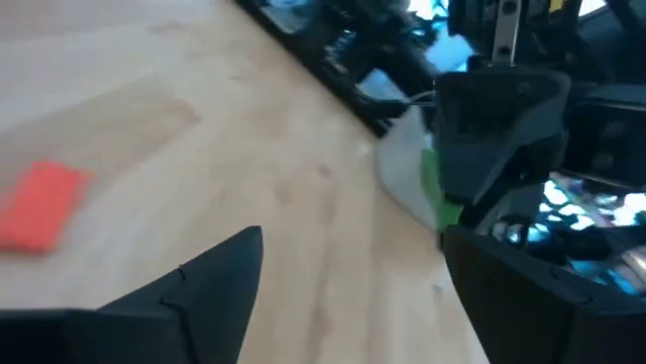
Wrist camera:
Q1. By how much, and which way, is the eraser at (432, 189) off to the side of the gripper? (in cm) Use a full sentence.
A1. Seen from the wrist camera, the eraser at (432, 189) is offset from the fingertips by 3.8 cm right.

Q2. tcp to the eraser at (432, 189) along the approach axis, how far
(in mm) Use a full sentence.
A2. To be level with the eraser at (432, 189), the gripper must still advance 41 mm.

